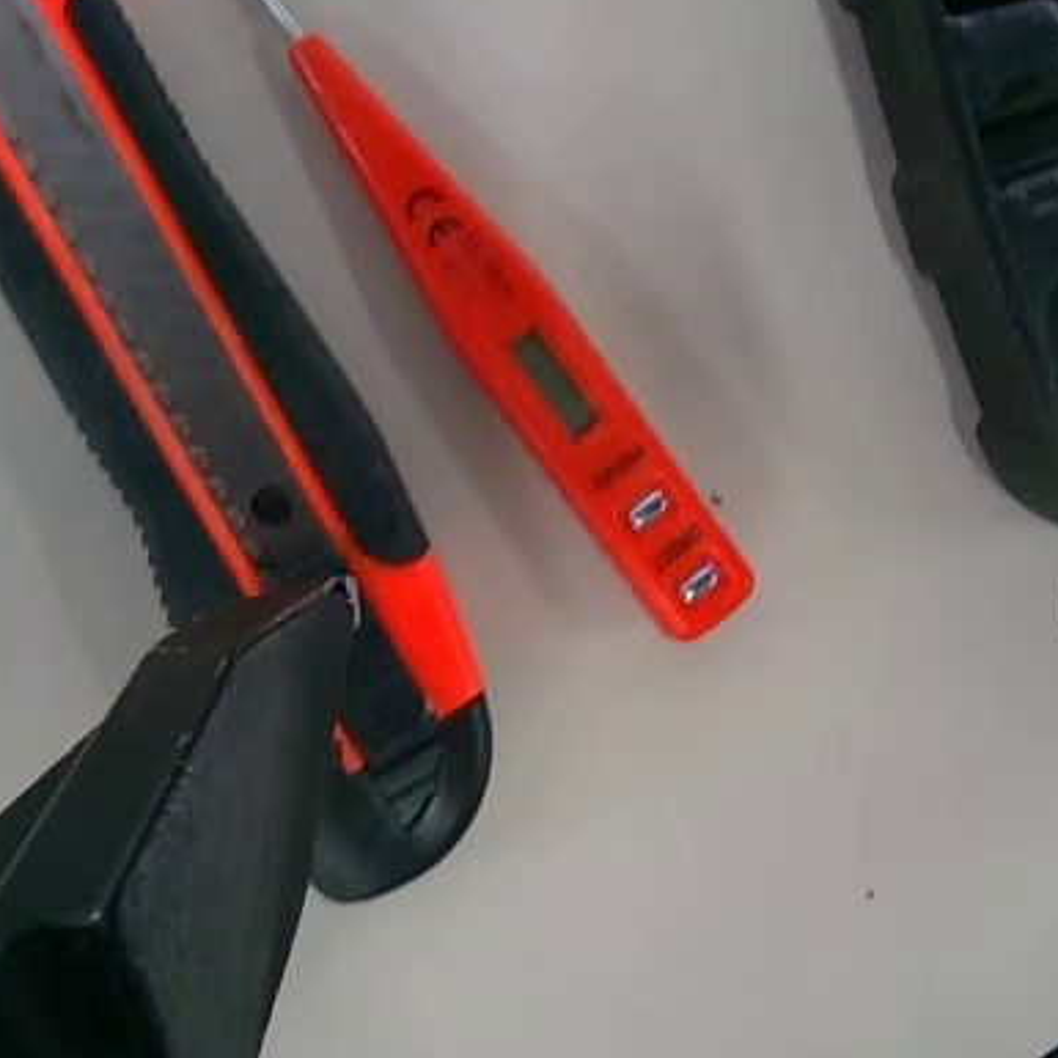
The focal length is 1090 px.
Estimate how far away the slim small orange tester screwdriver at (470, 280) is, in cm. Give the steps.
Actual size ~ 1.5 cm
Opposite edges: (432, 309), (516, 248)
Size in the image = sqrt((516 - 432)**2 + (309 - 248)**2) = 104 px
Depth = focal length * actual size / size in the image = 1090 * 1.5 / 104 = 15.7 cm
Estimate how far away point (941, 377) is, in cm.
18.9
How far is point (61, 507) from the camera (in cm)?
14.9
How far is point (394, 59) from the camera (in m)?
0.158
